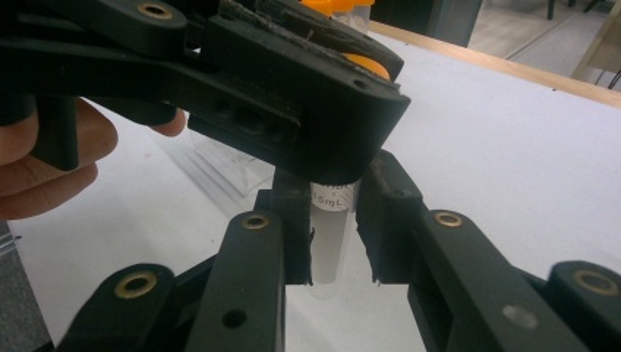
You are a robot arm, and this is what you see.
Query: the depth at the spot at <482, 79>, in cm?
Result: I'd estimate 38.8 cm.
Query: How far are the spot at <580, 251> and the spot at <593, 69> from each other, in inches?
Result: Close to 57.1 in.
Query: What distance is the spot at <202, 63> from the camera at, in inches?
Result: 2.7 in.
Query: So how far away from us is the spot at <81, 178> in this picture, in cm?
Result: Close to 11.3 cm.
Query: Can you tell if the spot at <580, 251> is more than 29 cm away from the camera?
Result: no
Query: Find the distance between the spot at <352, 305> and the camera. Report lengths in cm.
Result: Estimated at 18.4 cm.
